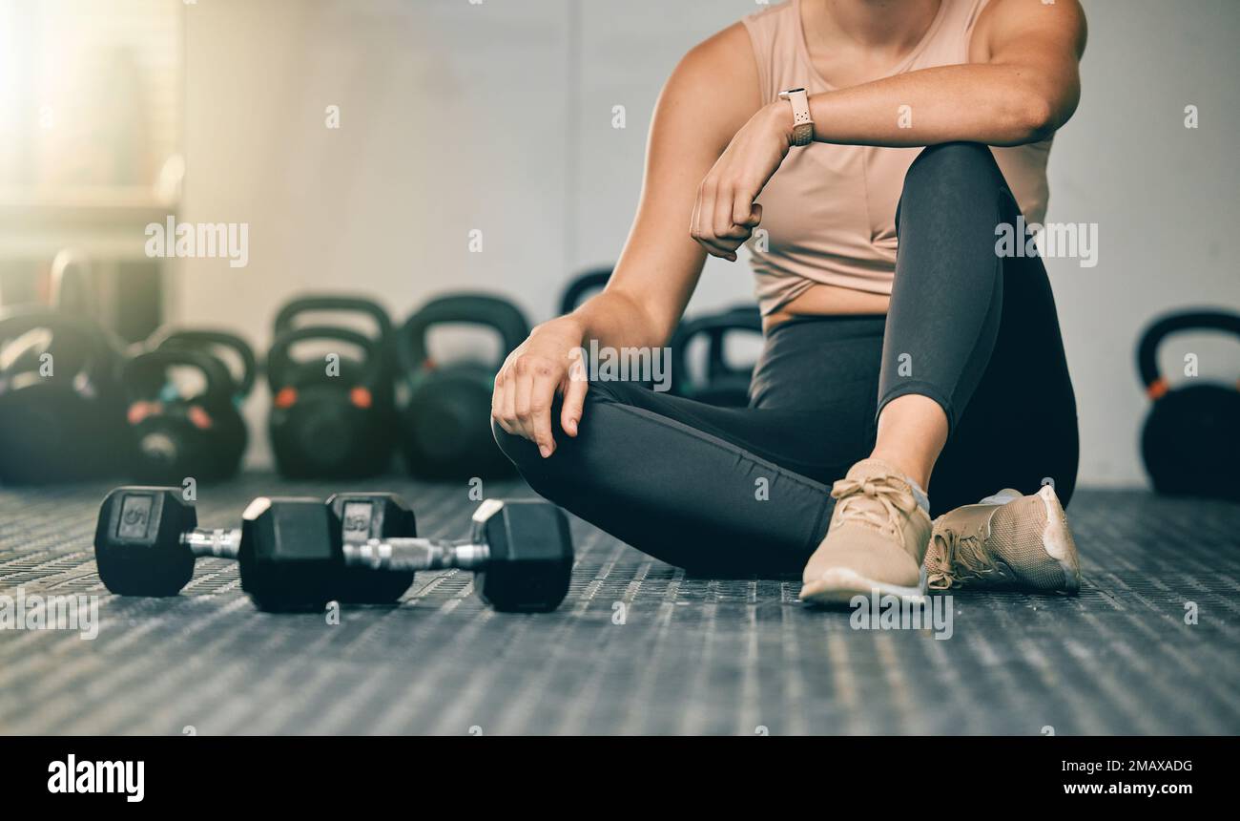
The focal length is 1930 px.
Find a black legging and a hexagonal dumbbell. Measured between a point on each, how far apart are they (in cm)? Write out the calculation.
Black legging: pixel (842, 396), depth ~ 183.4 cm
Hexagonal dumbbell: pixel (176, 539), depth ~ 169.6 cm
Difference across the image ~ 61.5 cm
Depth difference = 183.4 - 169.6 = 13.8 cm
Straight-line distance = sqrt(difference across the image**2 + depth difference**2) = sqrt(61.5**2 + 13.8**2) = 63.0 cm
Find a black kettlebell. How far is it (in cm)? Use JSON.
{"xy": [454, 390], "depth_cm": 308.7}
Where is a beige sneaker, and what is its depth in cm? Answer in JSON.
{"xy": [1004, 544], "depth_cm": 172.3}
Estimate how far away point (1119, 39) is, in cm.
340.0
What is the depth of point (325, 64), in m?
3.625
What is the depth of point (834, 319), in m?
1.896
